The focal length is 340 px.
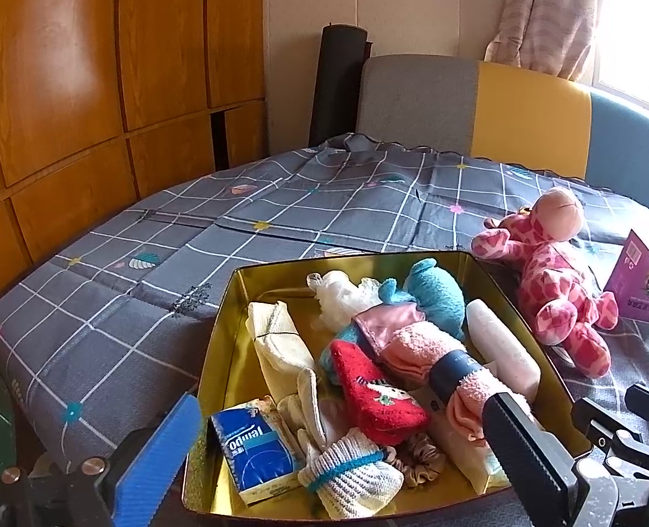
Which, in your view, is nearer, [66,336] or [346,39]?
[66,336]

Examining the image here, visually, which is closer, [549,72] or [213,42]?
[549,72]

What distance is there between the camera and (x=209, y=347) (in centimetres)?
26.7

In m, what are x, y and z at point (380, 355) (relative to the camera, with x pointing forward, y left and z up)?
(0.264, -0.045, -0.074)

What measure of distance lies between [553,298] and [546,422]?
0.407ft

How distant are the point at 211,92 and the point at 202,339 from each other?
103.5 centimetres

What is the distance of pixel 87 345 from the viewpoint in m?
0.333

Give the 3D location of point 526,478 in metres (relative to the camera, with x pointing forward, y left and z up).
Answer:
(0.066, -0.054, -0.057)

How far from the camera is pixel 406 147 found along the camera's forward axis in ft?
3.322

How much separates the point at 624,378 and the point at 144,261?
69.0 cm

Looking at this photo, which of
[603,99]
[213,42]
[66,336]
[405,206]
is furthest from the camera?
[213,42]

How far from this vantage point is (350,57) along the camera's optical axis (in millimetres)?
1062

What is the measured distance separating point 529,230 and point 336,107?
910mm

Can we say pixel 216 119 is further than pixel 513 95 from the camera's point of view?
Yes

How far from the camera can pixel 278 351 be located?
0.275 metres

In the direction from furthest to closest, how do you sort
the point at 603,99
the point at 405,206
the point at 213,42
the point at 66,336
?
the point at 213,42 → the point at 603,99 → the point at 405,206 → the point at 66,336

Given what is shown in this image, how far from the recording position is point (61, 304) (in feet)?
1.328

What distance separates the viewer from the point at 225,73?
1096 mm

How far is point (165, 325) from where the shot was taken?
36.8 centimetres

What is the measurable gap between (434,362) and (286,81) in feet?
4.658

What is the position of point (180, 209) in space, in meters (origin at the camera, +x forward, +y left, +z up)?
(0.674, 0.306, 0.119)

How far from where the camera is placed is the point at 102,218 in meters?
0.772

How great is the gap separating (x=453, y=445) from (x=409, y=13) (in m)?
1.365
